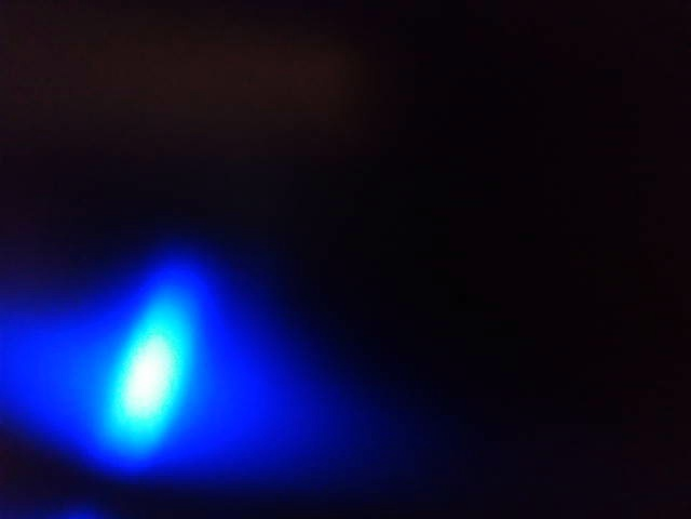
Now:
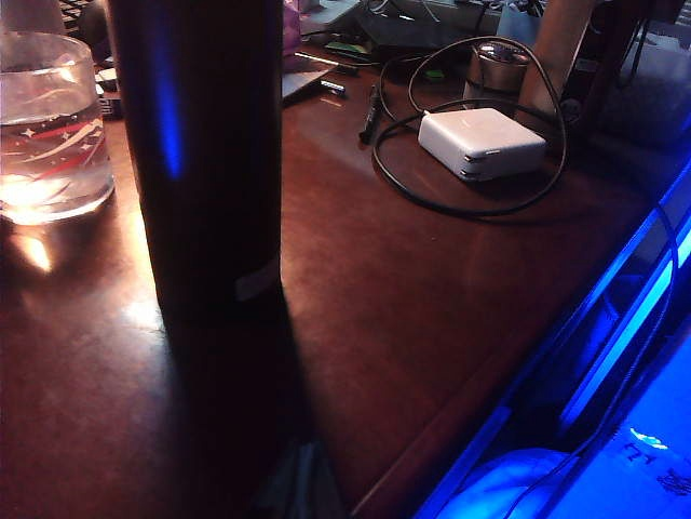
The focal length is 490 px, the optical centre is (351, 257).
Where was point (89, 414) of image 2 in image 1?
out of view
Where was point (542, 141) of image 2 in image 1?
out of view
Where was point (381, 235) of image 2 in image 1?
out of view
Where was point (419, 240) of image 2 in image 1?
out of view
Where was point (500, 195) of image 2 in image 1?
out of view
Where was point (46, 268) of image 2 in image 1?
out of view
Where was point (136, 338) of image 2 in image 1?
out of view
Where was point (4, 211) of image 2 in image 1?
out of view
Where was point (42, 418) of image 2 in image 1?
out of view
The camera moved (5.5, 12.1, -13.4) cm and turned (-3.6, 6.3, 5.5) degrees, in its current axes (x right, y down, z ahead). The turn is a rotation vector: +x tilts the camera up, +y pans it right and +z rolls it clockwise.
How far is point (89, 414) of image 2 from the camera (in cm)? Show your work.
In image 1: out of view, so can't triangulate
Estimated depth ≈ 20.1 cm
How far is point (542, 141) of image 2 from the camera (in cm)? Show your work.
In image 1: out of view, so can't triangulate
Estimated depth ≈ 40.2 cm
